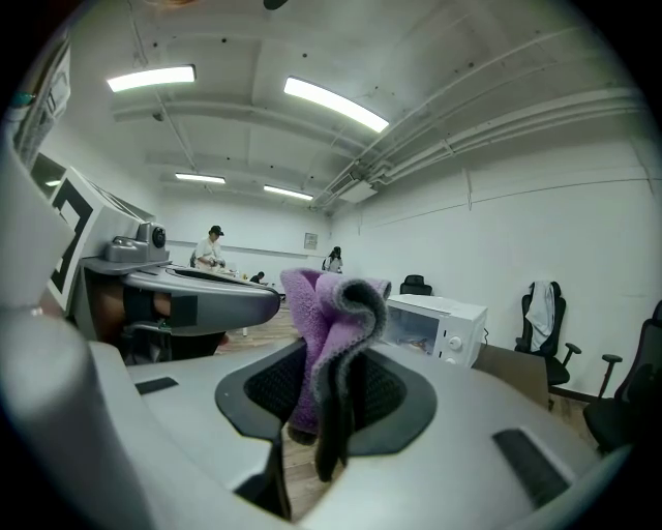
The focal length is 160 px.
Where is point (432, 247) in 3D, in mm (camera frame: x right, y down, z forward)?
(1581, -237, 2187)

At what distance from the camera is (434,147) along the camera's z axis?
1530 millimetres

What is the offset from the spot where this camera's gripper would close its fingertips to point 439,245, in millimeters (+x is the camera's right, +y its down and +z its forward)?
(1632, -314, 1980)

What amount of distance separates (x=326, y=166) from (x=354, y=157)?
833 millimetres

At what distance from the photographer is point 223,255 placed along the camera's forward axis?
13.118 feet

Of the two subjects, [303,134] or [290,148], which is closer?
[303,134]

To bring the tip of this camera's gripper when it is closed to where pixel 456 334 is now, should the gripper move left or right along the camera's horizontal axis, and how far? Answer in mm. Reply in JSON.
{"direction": "right", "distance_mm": 410}

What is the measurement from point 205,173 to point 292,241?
121.65 inches

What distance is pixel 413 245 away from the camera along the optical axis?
2.53 meters

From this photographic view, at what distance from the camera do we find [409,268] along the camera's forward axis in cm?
257.3

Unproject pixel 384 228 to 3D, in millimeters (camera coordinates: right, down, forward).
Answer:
(1121, -745, 3198)

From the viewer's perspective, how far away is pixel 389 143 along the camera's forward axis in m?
2.40

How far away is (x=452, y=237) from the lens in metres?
1.90

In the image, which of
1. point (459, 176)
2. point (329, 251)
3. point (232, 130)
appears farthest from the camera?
point (329, 251)

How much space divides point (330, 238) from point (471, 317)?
5.29 m

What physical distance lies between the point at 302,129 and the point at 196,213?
3760 millimetres

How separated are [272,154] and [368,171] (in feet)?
6.98

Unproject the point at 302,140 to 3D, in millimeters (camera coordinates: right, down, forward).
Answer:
(-518, -2171, 2314)

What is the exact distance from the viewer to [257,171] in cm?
327.8

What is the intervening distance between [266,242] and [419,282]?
165.23 inches

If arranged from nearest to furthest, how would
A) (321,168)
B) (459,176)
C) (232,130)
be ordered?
1. (459,176)
2. (232,130)
3. (321,168)

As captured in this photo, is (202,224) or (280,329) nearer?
(280,329)

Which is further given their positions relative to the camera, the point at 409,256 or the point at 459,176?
the point at 409,256

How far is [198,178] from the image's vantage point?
2552 mm

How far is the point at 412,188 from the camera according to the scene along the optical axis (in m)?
2.58

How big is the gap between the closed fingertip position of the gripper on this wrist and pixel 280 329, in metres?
2.71

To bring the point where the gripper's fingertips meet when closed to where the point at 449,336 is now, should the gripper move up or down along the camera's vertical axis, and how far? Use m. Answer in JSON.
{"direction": "down", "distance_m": 0.194}
